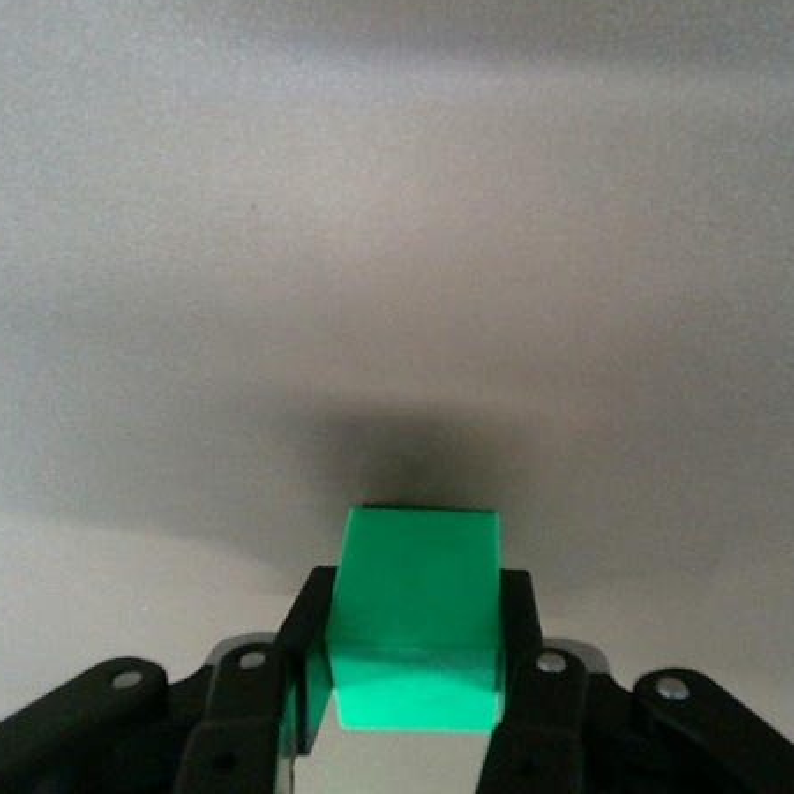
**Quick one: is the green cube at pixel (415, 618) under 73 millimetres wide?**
Yep

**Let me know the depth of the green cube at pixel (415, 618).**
13.5 centimetres

